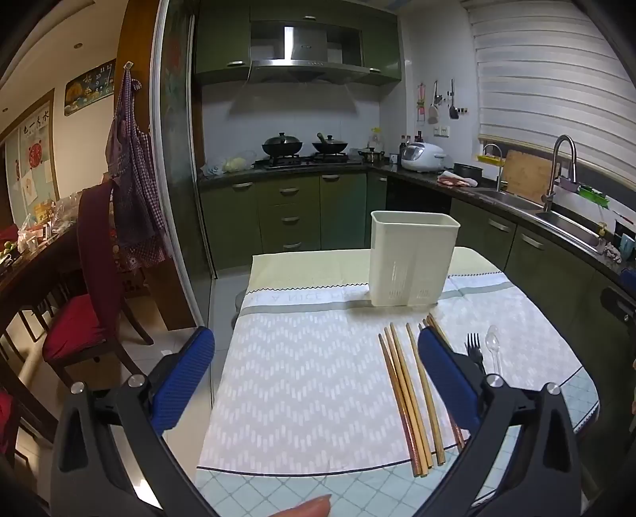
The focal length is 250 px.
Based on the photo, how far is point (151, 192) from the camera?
90.3 centimetres

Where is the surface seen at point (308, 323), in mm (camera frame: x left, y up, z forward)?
(12, -102, 395)

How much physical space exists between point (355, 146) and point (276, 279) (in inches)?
84.65

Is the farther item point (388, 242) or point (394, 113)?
point (394, 113)

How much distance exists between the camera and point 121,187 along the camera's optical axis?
82.4 centimetres

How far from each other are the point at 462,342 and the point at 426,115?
2060 millimetres

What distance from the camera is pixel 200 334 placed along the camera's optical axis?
0.306ft

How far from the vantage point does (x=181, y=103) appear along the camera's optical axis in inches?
43.33

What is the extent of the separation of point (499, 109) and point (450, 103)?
433mm

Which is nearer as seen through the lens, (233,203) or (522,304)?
(522,304)

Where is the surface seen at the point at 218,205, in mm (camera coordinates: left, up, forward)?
(689, 398, 1606)

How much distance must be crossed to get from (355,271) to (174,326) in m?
1.31

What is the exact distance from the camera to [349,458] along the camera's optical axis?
0.636 feet

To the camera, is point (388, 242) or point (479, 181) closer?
point (388, 242)

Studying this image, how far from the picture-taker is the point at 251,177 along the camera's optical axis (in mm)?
1596

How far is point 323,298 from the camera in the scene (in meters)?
0.46

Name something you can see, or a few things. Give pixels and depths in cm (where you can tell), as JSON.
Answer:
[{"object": "stove", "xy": [306, 160], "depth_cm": 189.5}, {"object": "red-cushioned chair", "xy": [88, 302]}, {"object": "white patterned cloth", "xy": [302, 378], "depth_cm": 29.6}, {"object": "sink", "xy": [565, 223]}, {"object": "white plastic utensil holder", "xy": [412, 263], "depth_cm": 37.5}, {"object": "clear plastic spoon", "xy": [494, 350]}]

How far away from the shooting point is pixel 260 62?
4.287 ft
